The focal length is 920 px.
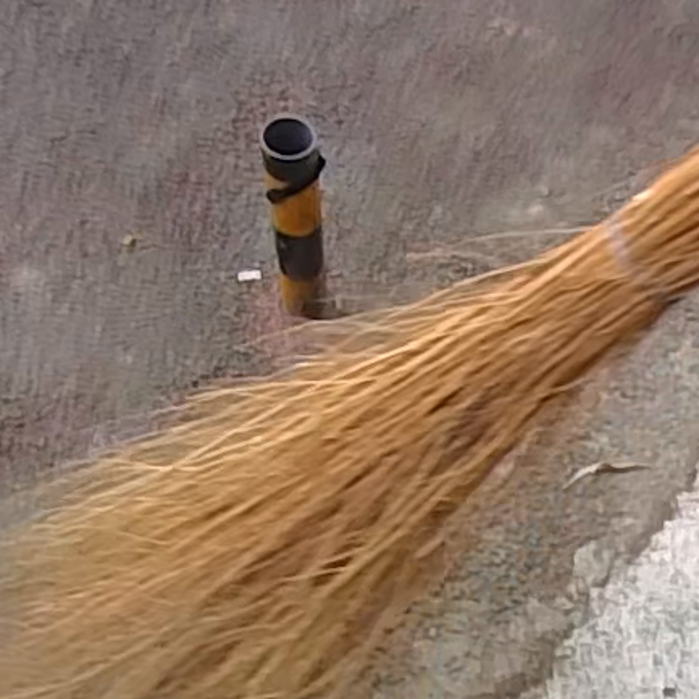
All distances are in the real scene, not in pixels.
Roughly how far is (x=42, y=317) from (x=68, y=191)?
0.709ft

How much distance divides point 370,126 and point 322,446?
88.0 centimetres

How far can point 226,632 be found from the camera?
70.2cm

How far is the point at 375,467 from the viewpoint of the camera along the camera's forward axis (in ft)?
2.066

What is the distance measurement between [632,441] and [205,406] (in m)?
0.642

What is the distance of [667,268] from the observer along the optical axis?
49.0cm

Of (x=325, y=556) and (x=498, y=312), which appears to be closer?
(x=498, y=312)

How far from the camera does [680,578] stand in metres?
1.091

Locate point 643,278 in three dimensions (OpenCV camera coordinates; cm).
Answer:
(16.4, -3.9, 50.2)

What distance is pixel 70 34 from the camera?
4.894ft

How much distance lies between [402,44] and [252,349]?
2.029ft

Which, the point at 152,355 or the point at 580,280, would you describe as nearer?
the point at 580,280

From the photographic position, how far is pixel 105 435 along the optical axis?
1166 millimetres

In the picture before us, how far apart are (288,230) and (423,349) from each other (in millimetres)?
490

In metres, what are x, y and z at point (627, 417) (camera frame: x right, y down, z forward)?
(0.369, 0.090, 1.195)

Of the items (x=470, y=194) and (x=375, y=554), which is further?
(x=470, y=194)

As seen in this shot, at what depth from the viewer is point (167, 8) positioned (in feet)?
5.040

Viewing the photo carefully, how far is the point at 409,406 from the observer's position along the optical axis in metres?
0.610

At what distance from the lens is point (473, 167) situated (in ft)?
4.560

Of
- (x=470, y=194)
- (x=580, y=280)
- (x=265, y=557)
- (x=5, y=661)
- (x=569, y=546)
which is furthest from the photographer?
(x=470, y=194)

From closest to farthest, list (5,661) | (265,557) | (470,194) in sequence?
(265,557) < (5,661) < (470,194)

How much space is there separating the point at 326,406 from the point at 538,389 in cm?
16.5

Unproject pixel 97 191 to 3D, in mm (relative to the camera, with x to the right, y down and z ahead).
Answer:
(-360, -227, 1361)
